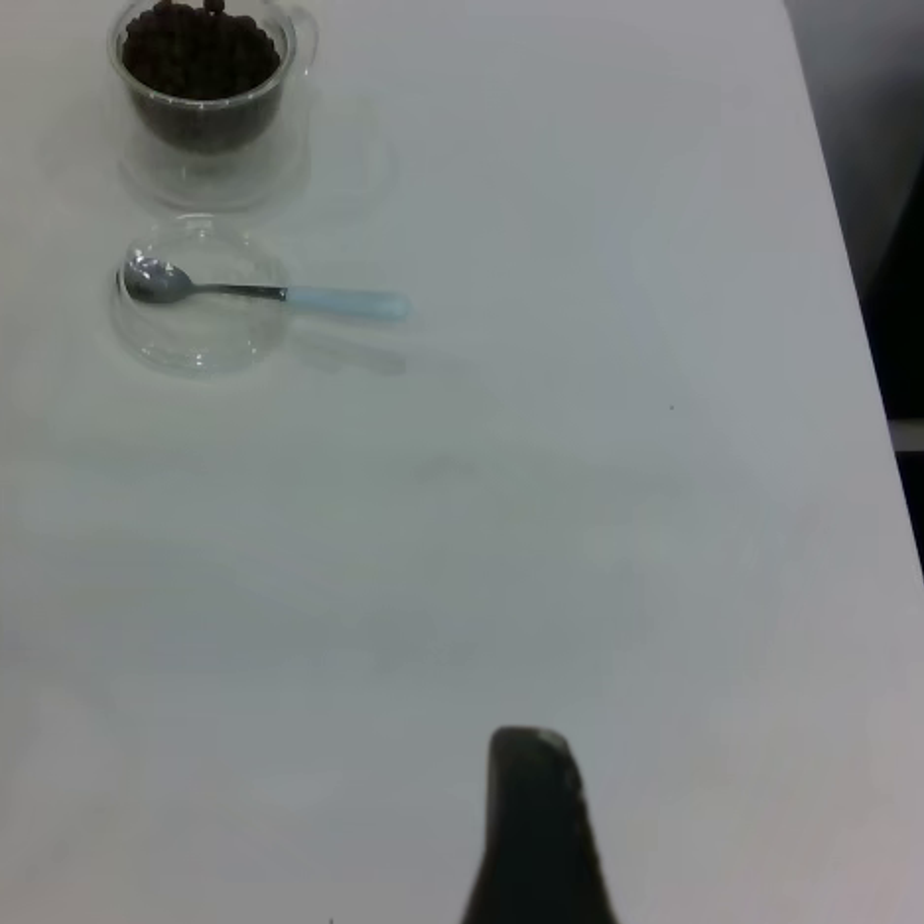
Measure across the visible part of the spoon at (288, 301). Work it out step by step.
Physical size: about 13.7 cm
Opposite edges: (120, 274), (400, 319)
Size in the image = sqrt((400 - 120)^2 + (319 - 274)^2) = 284 px
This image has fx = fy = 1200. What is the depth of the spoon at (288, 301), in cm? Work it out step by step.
Distance from the camera = focal length * physical size / size in the image = 1200 * 13.7 / 284 = 57.9 cm
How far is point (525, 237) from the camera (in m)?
0.613
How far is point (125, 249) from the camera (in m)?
0.598
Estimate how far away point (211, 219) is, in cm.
60.8
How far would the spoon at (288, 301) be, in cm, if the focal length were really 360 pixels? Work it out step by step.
Distance from the camera = focal length * physical size / size in the image = 360 * 13.7 / 284 = 17.4 cm
